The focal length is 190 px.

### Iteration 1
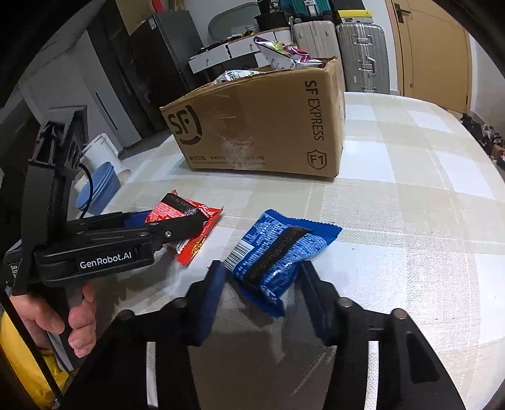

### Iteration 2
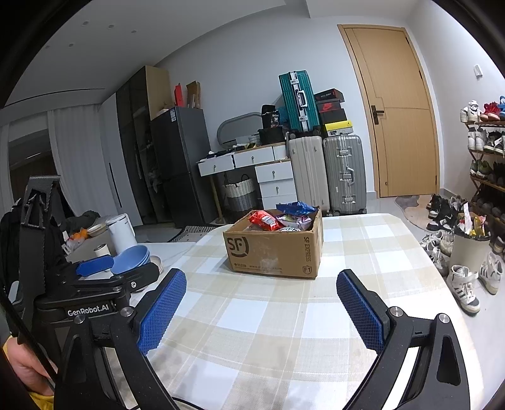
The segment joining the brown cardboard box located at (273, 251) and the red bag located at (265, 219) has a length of 3.3 inches.
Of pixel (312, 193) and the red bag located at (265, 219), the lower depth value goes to the red bag located at (265, 219).
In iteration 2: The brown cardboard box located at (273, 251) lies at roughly 15.8 inches from the camera.
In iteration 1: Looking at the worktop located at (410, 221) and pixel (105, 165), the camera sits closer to the worktop located at (410, 221).
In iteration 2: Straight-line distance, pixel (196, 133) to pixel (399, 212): 101.0 inches.
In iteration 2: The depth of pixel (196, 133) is 87.5 inches.
